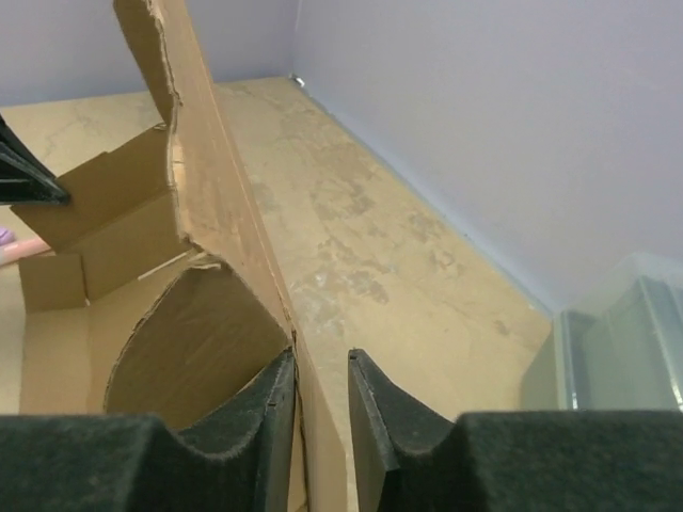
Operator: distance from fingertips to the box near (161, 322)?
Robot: 5.4 centimeters
